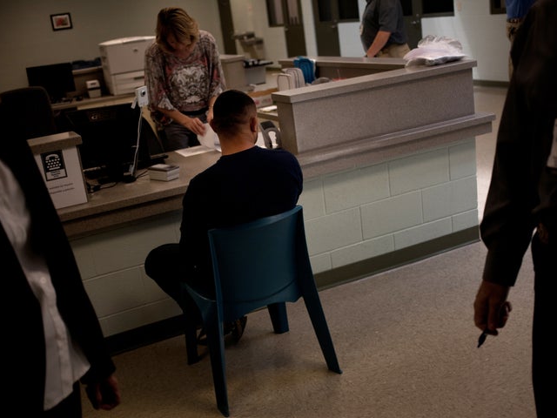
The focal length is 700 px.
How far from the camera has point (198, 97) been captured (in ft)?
13.2

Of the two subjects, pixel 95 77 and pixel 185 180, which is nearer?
pixel 185 180

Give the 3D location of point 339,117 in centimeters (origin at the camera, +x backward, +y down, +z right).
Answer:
(-333, -43, 29)

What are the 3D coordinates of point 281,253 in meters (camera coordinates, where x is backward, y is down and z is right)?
(-2.50, 0.16, 0.01)

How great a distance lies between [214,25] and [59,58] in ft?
9.92

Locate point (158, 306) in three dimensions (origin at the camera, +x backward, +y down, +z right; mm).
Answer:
(-3208, 449, -548)

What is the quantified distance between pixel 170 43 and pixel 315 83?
1033 millimetres

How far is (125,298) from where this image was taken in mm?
3134

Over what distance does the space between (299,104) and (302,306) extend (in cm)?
95

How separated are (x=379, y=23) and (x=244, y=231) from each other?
11.2 ft

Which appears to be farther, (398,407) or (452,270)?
(452,270)

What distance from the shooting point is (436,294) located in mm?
3302

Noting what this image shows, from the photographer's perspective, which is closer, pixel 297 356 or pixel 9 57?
pixel 297 356

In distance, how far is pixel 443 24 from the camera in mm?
8839

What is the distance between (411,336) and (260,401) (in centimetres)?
73

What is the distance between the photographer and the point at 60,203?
288cm

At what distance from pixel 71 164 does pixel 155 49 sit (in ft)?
4.20

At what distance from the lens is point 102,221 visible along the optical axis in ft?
9.51

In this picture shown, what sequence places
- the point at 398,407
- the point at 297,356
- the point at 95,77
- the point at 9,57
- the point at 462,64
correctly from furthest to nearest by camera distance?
1. the point at 9,57
2. the point at 95,77
3. the point at 462,64
4. the point at 297,356
5. the point at 398,407

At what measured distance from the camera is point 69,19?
11.5 metres

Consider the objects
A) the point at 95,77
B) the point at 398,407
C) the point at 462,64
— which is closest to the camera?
the point at 398,407

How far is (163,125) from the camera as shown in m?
4.08

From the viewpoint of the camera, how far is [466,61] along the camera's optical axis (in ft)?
11.7
